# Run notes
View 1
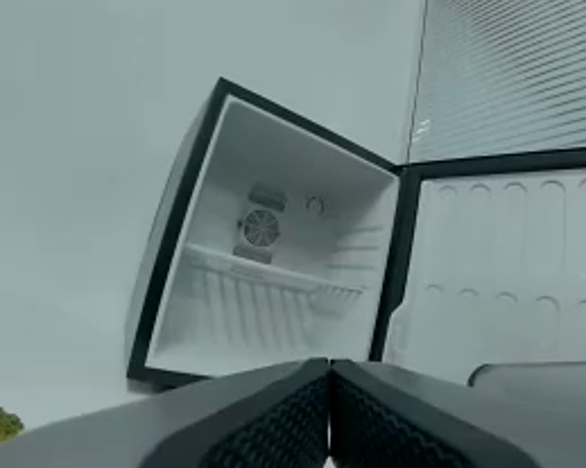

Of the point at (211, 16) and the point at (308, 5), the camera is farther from the point at (308, 5).
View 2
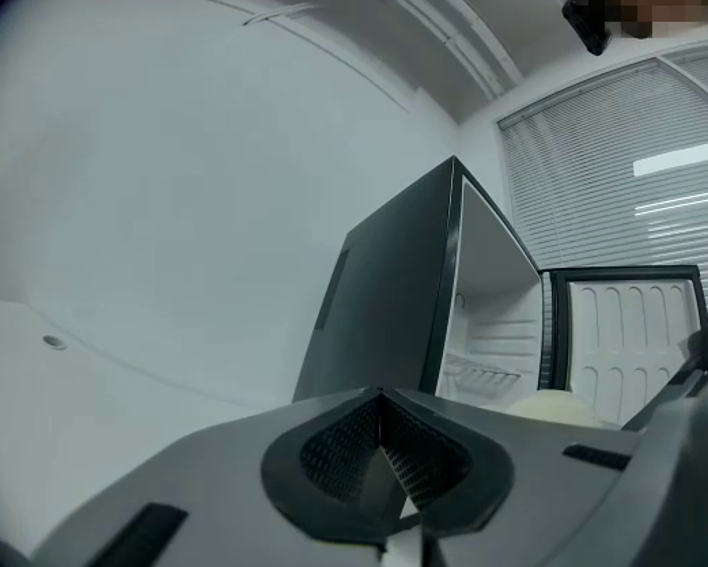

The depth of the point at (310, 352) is 42.5 cm.
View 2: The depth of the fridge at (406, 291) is 22.7 cm.
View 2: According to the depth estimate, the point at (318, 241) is 54.9 cm from the camera.
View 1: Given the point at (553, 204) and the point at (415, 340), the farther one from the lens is the point at (415, 340).
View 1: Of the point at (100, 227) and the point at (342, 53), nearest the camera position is the point at (100, 227).
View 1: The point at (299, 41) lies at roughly 102.0 cm from the camera.
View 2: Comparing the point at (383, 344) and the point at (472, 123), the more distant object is the point at (472, 123).
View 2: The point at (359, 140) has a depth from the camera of 68.9 cm.
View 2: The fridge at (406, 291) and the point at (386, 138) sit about 83.8 cm from each other.
